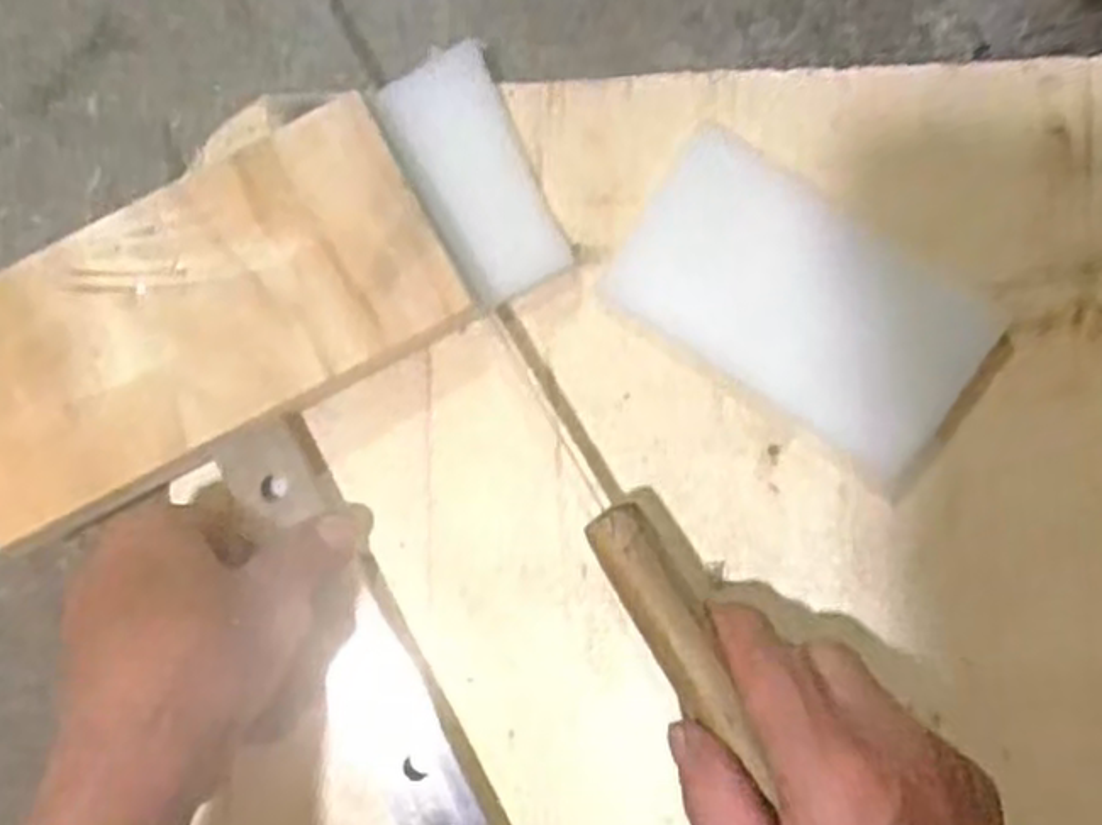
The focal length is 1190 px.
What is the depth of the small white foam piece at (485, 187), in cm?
43.5
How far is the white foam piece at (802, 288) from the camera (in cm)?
42.8
